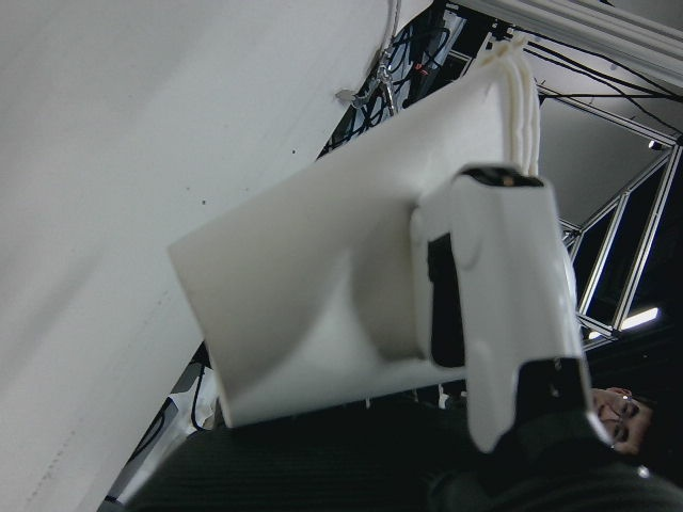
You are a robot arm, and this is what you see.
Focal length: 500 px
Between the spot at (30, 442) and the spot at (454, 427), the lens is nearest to the spot at (454, 427).
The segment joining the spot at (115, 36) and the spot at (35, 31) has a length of 44mm.
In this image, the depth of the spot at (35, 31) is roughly 198mm.
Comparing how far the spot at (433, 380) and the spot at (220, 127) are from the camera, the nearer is the spot at (433, 380).
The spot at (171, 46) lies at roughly 275mm from the camera.
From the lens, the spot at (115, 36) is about 236mm away.
